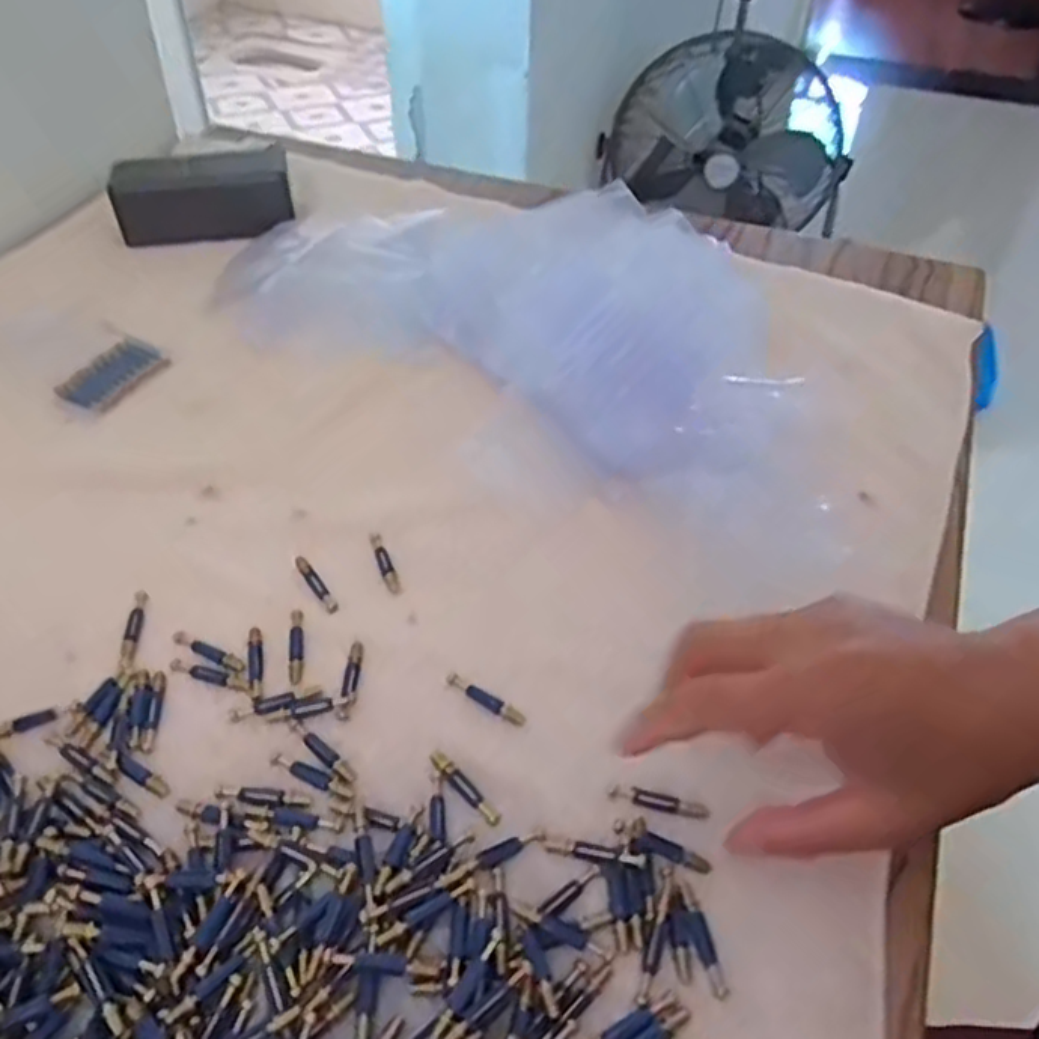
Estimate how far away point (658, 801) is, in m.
0.353
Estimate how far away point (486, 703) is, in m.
0.387
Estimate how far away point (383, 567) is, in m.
0.449
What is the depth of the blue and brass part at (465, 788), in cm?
35.9
